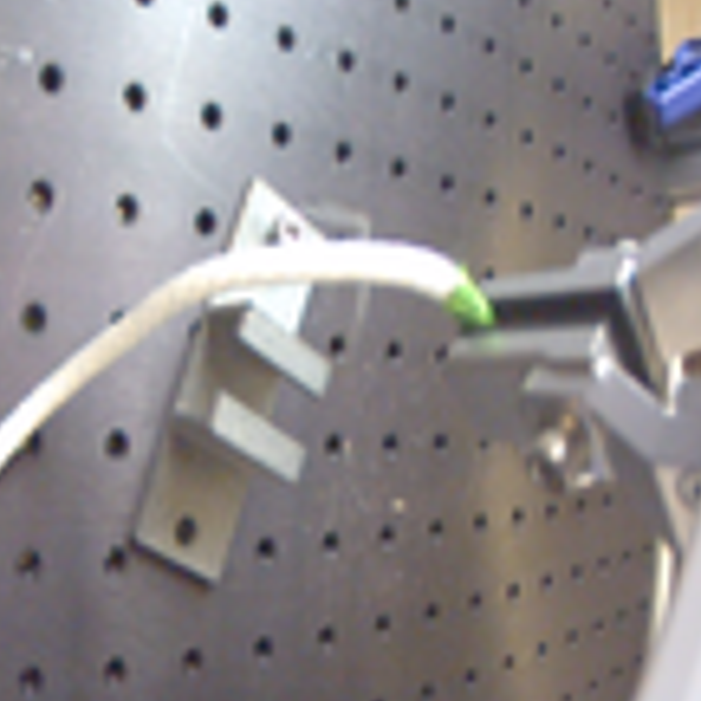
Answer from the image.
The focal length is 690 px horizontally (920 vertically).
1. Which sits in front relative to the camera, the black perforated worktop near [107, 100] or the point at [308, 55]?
black perforated worktop near [107, 100]
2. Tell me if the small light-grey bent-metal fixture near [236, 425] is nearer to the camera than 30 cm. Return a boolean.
true
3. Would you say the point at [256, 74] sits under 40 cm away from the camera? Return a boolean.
true
